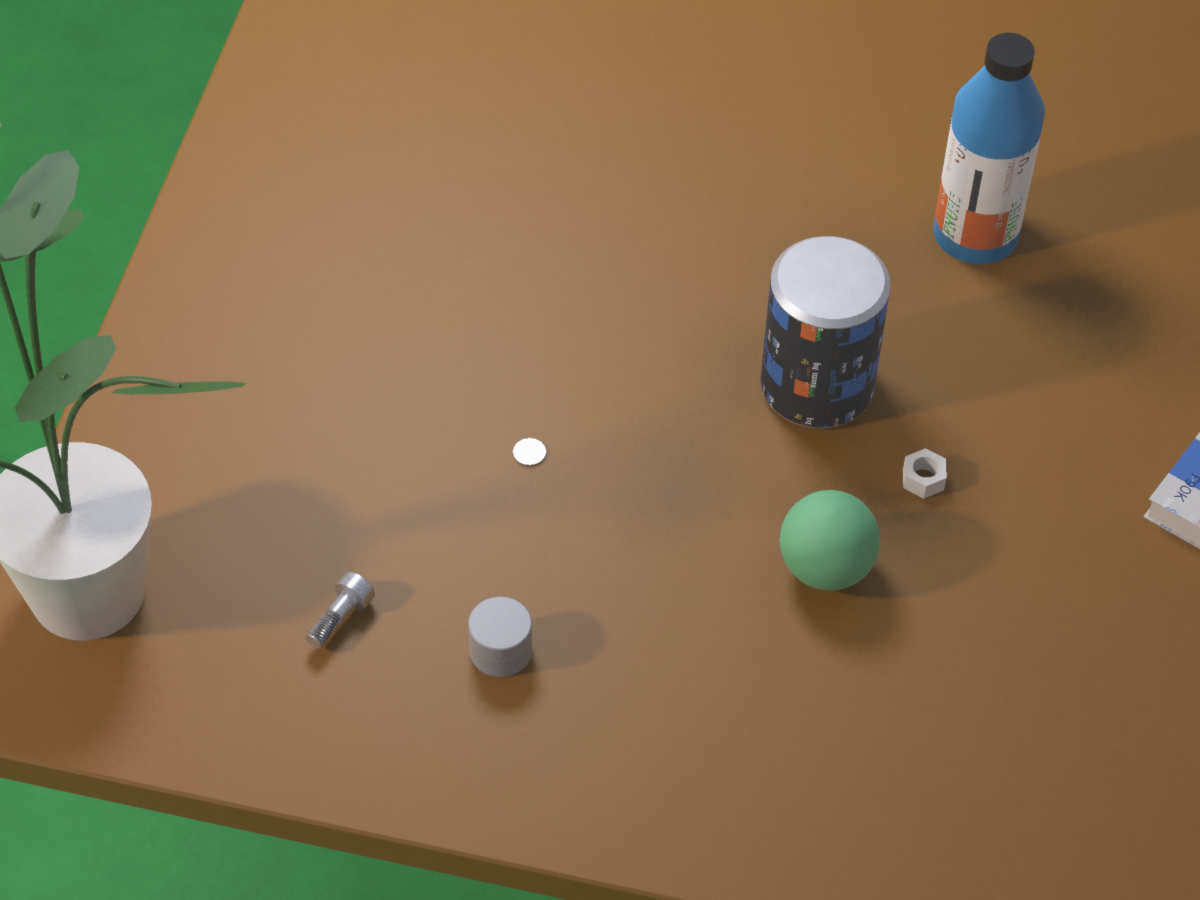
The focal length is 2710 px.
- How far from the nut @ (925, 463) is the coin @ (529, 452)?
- about 0.25 metres
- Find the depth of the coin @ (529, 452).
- about 1.72 metres
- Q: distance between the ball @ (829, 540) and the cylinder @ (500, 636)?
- about 0.20 metres
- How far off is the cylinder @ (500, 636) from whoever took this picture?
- about 1.60 metres
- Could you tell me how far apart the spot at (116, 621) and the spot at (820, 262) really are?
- about 0.48 metres
